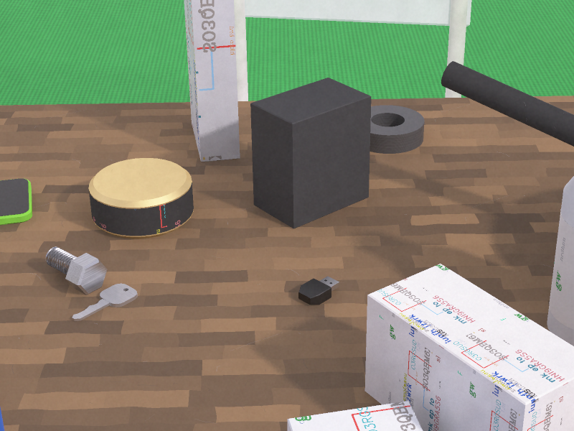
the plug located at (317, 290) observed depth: 80cm
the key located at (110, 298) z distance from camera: 81cm
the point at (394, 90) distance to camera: 325cm
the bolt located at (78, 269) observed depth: 81cm
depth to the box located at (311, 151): 88cm
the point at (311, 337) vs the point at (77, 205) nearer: the point at (311, 337)
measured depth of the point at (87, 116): 110cm
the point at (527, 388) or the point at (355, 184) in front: the point at (527, 388)
